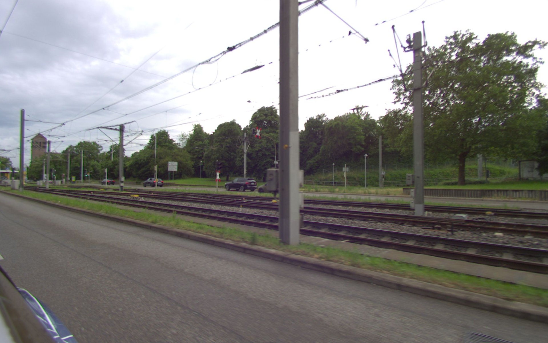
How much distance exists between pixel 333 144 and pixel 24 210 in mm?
50238

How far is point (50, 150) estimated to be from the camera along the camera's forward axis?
45193 mm

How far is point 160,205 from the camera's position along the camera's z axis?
61.3ft

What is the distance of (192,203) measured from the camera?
735 inches

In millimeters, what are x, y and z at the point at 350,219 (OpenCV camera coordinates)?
(3184, 1887, 11241)

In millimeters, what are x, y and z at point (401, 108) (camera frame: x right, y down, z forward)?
(15420, -7084, 33326)

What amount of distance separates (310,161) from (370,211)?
49366mm

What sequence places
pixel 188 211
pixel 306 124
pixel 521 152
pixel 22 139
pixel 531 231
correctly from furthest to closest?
1. pixel 306 124
2. pixel 521 152
3. pixel 22 139
4. pixel 188 211
5. pixel 531 231

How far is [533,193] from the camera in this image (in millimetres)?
19477

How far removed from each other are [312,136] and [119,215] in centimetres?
5745

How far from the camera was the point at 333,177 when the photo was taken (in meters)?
57.0

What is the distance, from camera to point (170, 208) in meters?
16.1

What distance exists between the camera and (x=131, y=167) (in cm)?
6440

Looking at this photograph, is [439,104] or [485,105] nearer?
[485,105]

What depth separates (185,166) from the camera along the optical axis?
61561mm

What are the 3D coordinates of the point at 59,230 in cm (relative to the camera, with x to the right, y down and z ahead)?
(-637, 177, 864)

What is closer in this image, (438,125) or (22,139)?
(22,139)

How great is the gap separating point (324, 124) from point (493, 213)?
5338 cm

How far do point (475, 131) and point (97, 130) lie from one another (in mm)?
38361

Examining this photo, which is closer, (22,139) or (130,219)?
(130,219)

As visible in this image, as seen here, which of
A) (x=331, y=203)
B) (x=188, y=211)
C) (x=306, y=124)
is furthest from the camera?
(x=306, y=124)

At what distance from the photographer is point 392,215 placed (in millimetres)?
11539

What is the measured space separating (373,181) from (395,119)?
23705mm
